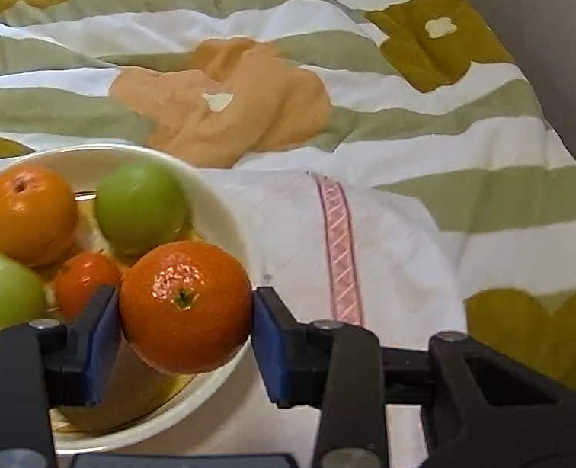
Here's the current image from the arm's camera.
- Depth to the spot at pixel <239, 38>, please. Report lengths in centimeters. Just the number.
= 76.4
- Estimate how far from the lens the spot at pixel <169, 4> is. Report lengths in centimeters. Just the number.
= 76.2
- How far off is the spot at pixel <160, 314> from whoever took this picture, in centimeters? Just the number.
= 12.7
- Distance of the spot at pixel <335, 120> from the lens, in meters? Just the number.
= 0.683
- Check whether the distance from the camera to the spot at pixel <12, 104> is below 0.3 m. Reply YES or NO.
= NO
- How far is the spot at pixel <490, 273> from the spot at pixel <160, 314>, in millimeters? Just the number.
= 495
